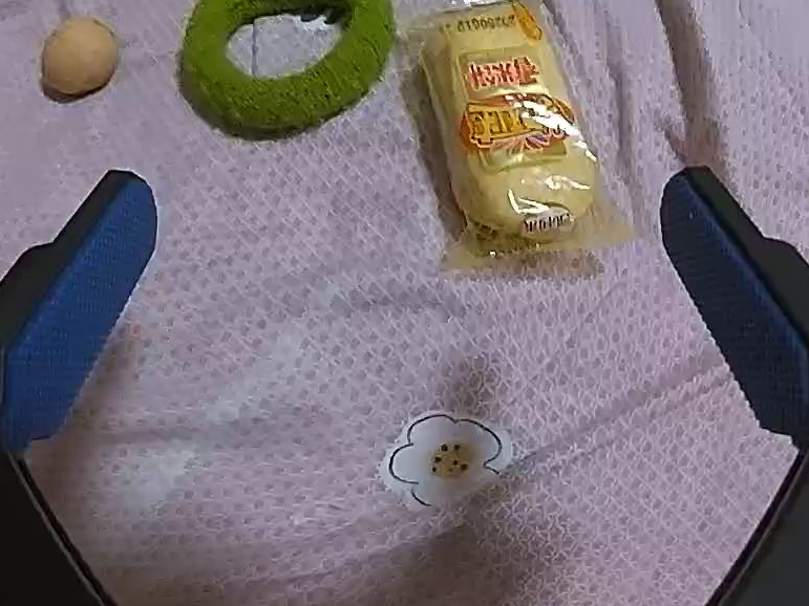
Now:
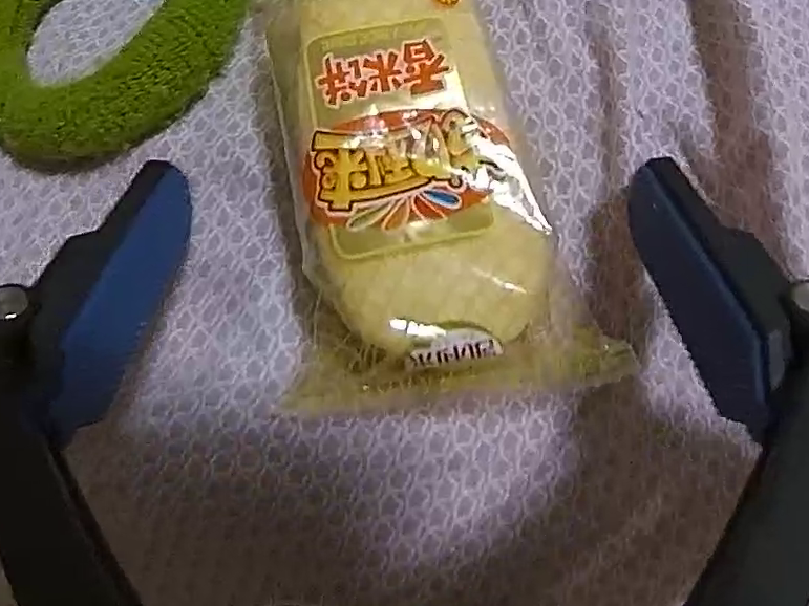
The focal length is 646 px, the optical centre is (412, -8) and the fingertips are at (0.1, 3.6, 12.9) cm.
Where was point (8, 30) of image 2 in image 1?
[222, 42]
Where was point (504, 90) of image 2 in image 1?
[567, 88]
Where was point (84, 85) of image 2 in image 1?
[300, 77]
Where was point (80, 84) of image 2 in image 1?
[296, 77]
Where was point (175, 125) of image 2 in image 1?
[351, 109]
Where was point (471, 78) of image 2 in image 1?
[550, 79]
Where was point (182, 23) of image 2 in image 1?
[366, 43]
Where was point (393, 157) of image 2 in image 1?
[512, 117]
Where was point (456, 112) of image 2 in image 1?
[544, 96]
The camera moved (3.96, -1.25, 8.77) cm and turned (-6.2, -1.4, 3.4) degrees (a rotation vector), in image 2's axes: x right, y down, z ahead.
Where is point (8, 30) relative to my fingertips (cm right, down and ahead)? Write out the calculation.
In image 1: (222, 42)
Lens distortion: too large to triangulate
Depth ≈ 14.0 cm
Right of the camera ≈ -10.2 cm
Down from the camera ≈ 1.0 cm
Offset = (right, down, depth) − fingertips = (-10.2, 1.0, 14.0) − (0.1, 3.6, 12.9) = (-10.3, -2.6, 1.1) cm
Would the fingertips close on that exact spot? no
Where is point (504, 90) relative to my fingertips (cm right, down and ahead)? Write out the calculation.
In image 1: (567, 88)
Lens distortion: small
With the camera's turn undone = (567, 88) rotated by (6.2, 1.4, -3.4) degrees = (586, 8)
Parallax in x = 586 − 504 = 82 px
Pixels from centre = 586 − 412 = 174 px
Depth = (focal length × move right − pixels from centre × move ahead) / parallax = (646 × 3.96 − 174 × 8.77) / 82 = (2558.16 − 1525.98) / 82 = 1032.18 / 82 = 12.6 cm
Right of the camera = (x − centre x) × depth / focal length = (504 − 412) × 12.6 / 646 = 1.8 cm
Down from the camera = (y − centre y) × depth / focal length = (90 − (-8)) × 12.6 / 646 = 1.9 cm
Offset = (right, down, depth) − fingertips = (1.8, 1.9, 12.6) − (0.1, 3.6, 12.9) = (1.7, -1.7, -0.3) cm
Would the fingertips close on that exact spot? maybe
